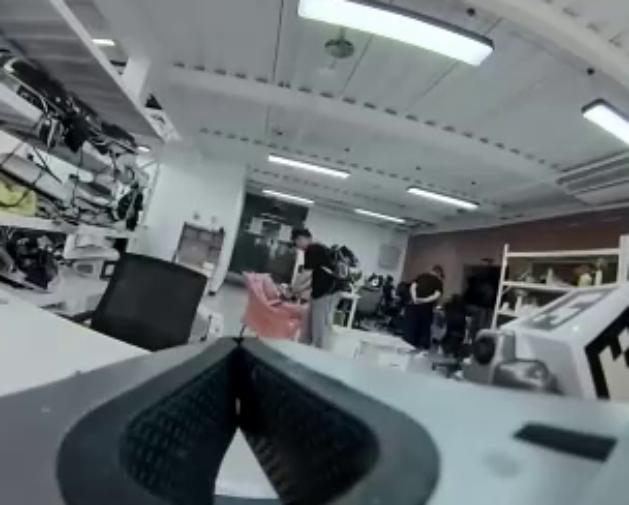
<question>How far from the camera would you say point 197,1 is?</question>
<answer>179 centimeters.</answer>
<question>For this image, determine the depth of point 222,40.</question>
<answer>230 centimeters.</answer>
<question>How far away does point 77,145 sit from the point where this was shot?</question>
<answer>99 centimeters.</answer>
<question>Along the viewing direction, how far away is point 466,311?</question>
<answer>510 centimeters.</answer>
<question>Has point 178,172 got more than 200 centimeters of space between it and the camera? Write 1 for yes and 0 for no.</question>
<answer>1</answer>
